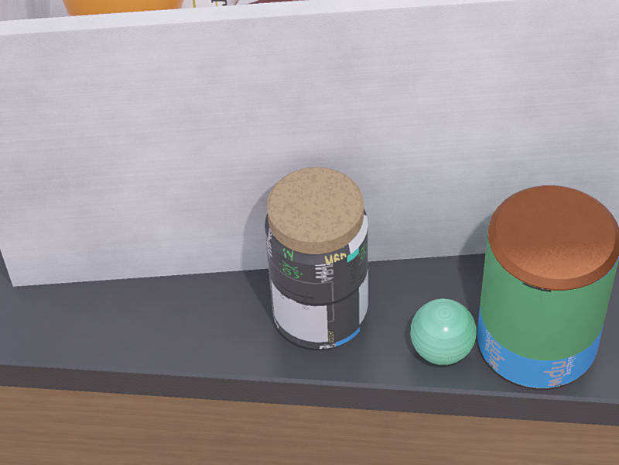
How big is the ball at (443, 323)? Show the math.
Real size ≈ 3.9 cm
Endpoints: (443, 299), (443, 364)
Size in pixels = 364 - 299 = 65 px
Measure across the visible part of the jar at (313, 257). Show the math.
Real size ≈ 5.8 cm
Endpoints: (268, 258), (367, 257)
Size in pixels = sqrt((367 - 268)^2 + (258 - 257)^2) = 99 px
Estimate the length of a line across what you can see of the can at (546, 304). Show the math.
Real size ≈ 12.5 cm
Endpoints: (537, 387), (559, 186)
Size in pixels = sqrt((559 - 537)^2 + (387 - 186)^2) = 202 px
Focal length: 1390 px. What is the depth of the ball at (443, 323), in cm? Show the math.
Distance = focal length * real size / size in pixels = 1390 * 3.9 / 65 = 83.4 cm
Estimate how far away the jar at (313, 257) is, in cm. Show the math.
Distance = focal length * real size / size in pixels = 1390 * 5.8 / 99 = 81.4 cm
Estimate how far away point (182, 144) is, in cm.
80.5
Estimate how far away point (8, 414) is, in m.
1.946
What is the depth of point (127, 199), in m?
0.840
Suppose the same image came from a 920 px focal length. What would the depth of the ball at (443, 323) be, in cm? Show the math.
Distance = focal length * real size / size in pixels = 920 * 3.9 / 65 = 55.2 cm
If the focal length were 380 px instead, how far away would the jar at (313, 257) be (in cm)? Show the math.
Distance = focal length * real size / size in pixels = 380 * 5.8 / 99 = 22.3 cm
